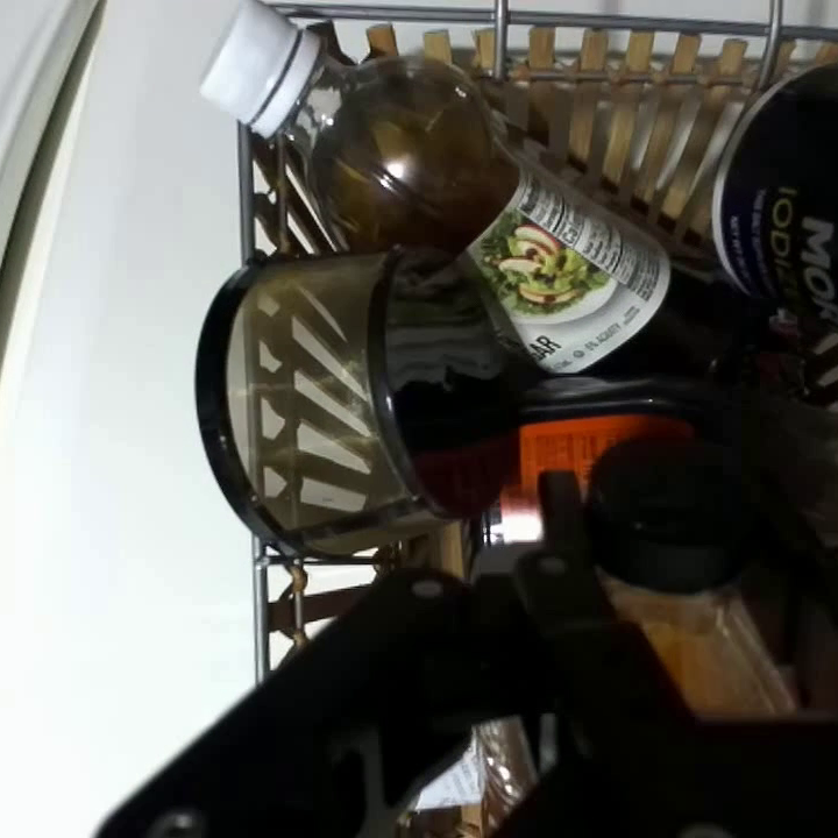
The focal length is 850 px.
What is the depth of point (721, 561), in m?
0.142
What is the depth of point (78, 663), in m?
0.304
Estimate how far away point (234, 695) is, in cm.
30.8
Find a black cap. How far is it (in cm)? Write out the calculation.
Pixel: (667, 513)
Endpoints: (587, 516), (748, 516)
Apparent span = 748 - 587 = 161 px
True span ~ 2.8 cm
Depth = focal length * true span / apparent span = 850 * 2.8 / 161 = 14.8 cm
